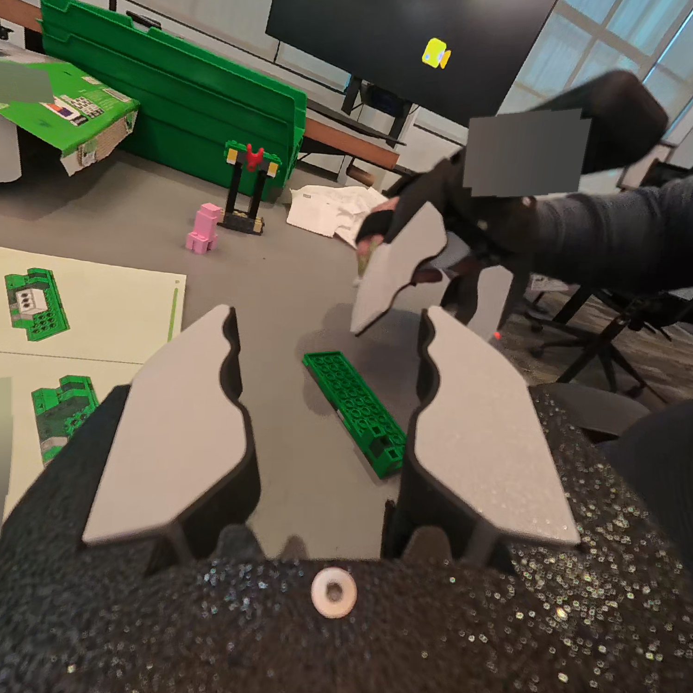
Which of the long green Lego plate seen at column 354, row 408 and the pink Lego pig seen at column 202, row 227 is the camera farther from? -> The pink Lego pig is the more distant one.
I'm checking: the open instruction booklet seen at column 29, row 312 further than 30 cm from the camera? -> No.
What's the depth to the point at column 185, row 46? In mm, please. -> Roughly 535 mm from the viewpoint.
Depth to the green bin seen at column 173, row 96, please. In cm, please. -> I'd estimate 41 cm.
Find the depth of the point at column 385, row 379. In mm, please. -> Close to 283 mm.
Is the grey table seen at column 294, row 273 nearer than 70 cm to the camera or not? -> Yes.
